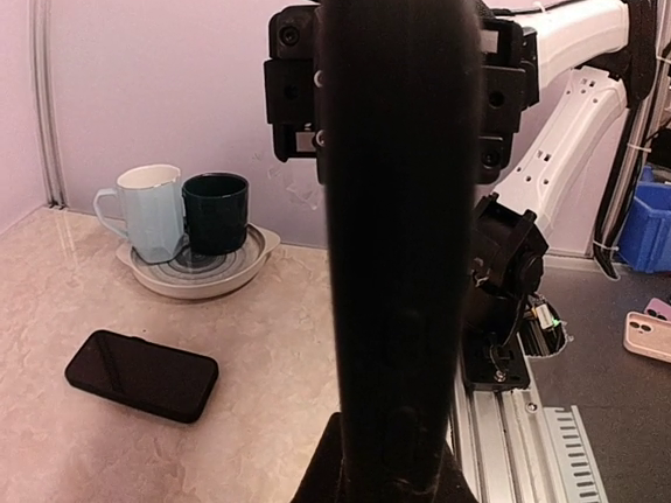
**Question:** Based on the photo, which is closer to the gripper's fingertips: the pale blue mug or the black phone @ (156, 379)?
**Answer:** black phone

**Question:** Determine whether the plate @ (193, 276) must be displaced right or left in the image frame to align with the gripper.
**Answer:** right

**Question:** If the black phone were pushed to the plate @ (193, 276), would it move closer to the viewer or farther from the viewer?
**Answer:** farther

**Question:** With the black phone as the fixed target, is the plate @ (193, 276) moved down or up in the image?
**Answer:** down

